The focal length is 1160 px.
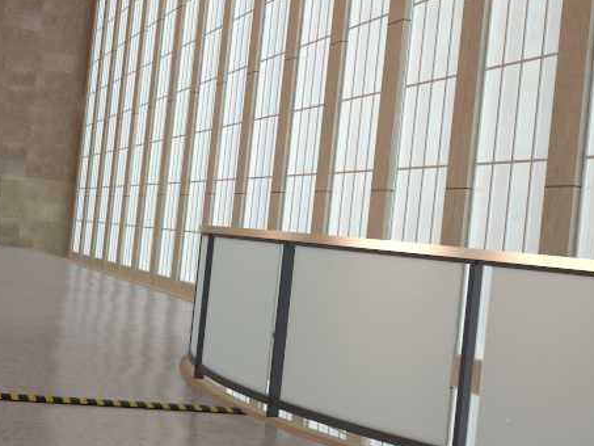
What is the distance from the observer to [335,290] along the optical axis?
402 inches

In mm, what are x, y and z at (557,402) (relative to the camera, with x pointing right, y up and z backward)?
(1884, -1295, -8535)

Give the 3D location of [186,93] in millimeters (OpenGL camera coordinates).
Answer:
(-3918, 4586, -40997)

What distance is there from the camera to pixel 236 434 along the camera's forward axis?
986 centimetres

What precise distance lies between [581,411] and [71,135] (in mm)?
55267

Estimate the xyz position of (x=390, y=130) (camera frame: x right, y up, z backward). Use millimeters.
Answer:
(1892, 1891, -23834)

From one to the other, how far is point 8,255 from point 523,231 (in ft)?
104

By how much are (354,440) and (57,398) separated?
14.1 meters

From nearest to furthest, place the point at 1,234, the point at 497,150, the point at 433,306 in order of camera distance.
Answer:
the point at 433,306
the point at 497,150
the point at 1,234

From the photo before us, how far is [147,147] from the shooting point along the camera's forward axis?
45522 mm

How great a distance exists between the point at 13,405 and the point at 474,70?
12798 millimetres

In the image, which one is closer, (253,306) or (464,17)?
(253,306)

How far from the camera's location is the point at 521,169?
62.9ft

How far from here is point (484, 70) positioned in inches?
811

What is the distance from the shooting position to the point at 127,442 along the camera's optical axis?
8.94 metres

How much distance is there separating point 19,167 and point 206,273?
162ft

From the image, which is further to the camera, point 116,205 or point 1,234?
point 1,234

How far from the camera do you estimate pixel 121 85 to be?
171 ft

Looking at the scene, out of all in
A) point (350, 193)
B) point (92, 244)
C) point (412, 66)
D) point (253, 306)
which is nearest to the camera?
point (253, 306)

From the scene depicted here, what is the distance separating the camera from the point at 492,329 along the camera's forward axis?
8904 mm

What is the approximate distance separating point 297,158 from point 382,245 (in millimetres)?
19735

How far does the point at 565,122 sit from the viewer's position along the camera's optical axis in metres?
17.8

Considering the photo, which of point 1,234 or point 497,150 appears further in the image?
point 1,234
